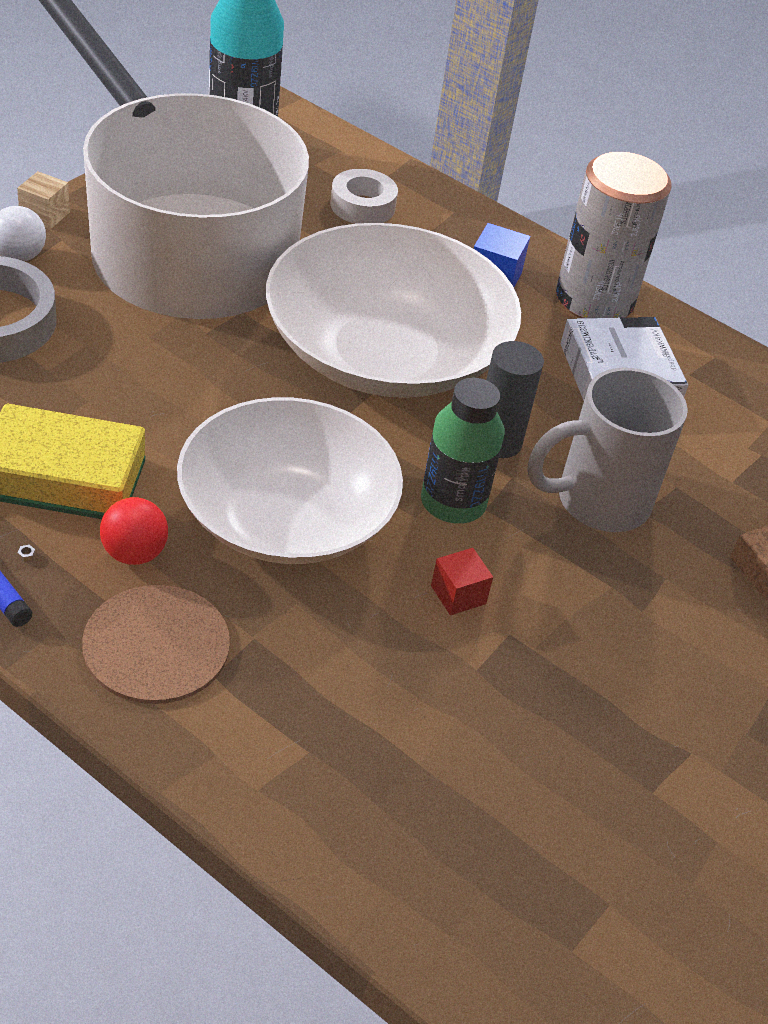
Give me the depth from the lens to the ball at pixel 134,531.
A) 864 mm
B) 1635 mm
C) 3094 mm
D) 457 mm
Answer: A) 864 mm
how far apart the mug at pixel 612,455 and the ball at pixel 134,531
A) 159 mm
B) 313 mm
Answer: B) 313 mm
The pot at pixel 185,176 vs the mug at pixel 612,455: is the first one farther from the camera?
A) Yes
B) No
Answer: A) Yes
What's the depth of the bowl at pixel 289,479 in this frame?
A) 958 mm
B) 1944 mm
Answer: A) 958 mm
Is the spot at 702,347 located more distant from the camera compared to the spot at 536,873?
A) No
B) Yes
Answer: B) Yes
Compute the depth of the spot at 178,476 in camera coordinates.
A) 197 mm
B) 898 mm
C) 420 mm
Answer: B) 898 mm
